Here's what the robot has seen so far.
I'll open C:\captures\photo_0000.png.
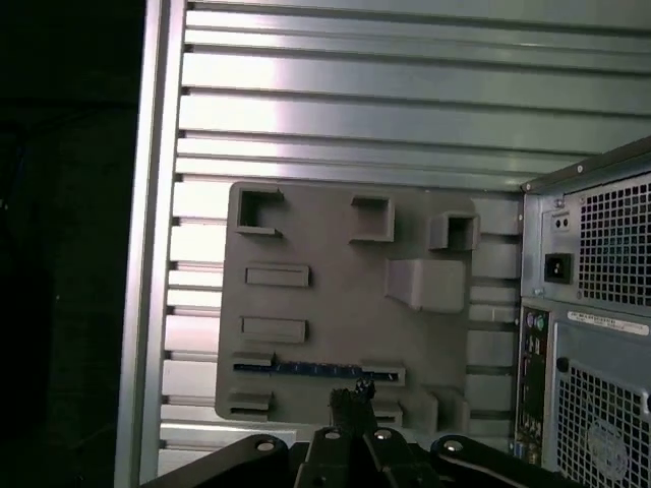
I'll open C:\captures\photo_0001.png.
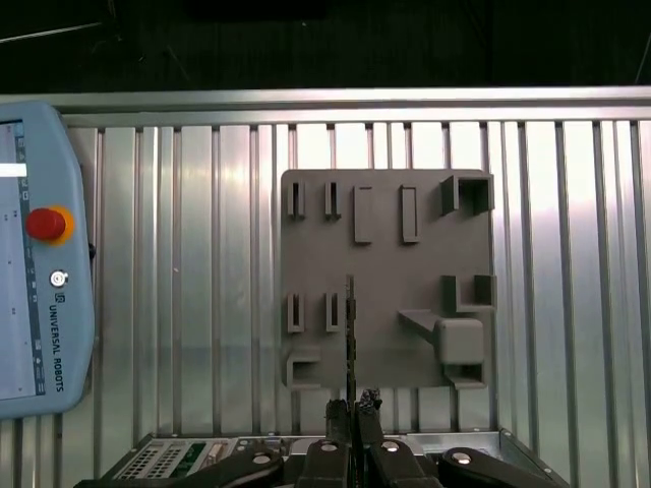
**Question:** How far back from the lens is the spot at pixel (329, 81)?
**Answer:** around 48.5 inches

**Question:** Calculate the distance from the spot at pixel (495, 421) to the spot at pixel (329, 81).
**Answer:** around 42.9 inches

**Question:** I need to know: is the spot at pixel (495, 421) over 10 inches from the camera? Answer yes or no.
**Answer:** yes

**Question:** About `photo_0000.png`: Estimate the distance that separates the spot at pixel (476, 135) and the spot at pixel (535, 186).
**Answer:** around 2.8 inches

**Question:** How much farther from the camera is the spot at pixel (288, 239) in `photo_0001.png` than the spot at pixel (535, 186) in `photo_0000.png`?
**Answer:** 2.5 inches

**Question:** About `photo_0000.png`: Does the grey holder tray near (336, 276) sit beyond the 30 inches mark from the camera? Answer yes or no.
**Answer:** no

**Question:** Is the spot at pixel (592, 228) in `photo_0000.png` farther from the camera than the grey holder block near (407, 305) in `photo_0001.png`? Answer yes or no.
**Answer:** no

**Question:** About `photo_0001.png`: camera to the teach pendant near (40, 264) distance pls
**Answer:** around 14.6 inches

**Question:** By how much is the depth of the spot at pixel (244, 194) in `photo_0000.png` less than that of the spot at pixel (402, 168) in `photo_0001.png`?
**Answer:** 3.4 inches

